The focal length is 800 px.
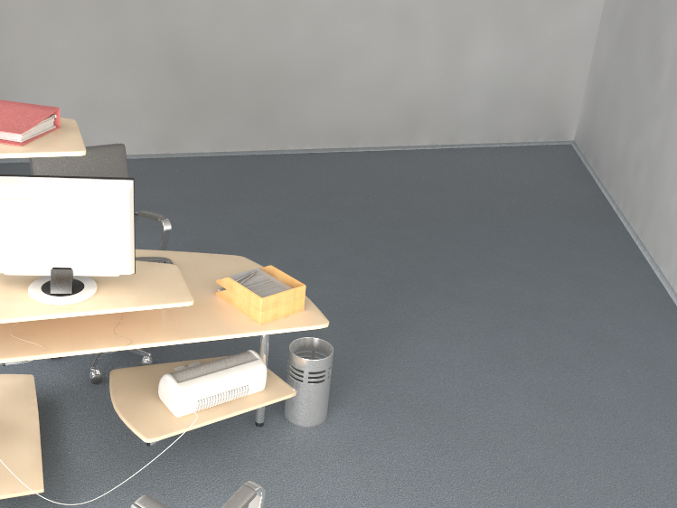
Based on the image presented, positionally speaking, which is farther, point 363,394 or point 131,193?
point 363,394

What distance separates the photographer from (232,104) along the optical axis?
7432 mm

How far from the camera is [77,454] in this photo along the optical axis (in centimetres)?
342

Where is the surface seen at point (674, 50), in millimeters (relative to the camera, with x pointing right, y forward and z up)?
(2503, 6159, 1520)

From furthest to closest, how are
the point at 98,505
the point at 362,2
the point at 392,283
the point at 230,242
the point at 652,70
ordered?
the point at 362,2 → the point at 652,70 → the point at 230,242 → the point at 392,283 → the point at 98,505

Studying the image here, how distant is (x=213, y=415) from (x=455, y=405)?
1340mm

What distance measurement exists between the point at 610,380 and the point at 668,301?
50.8 inches

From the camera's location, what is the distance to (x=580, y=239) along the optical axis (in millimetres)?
6356

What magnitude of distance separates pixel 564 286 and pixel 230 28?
3.73 meters

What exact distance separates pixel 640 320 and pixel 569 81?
4278 millimetres

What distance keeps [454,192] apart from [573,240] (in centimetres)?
123

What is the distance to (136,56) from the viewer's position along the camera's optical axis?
693 cm

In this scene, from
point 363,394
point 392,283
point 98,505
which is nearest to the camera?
point 98,505

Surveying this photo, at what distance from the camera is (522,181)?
763 centimetres

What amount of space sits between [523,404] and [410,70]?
463cm

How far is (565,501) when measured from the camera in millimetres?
3474

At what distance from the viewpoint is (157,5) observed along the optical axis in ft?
22.4

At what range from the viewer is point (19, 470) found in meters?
3.09

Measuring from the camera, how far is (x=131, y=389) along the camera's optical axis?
135 inches

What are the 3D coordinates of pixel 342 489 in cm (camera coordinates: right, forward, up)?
(1, 339, -100)

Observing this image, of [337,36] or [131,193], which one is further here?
[337,36]

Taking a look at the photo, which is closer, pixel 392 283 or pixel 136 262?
pixel 136 262

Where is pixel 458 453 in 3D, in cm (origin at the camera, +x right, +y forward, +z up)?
(55, 370, -92)
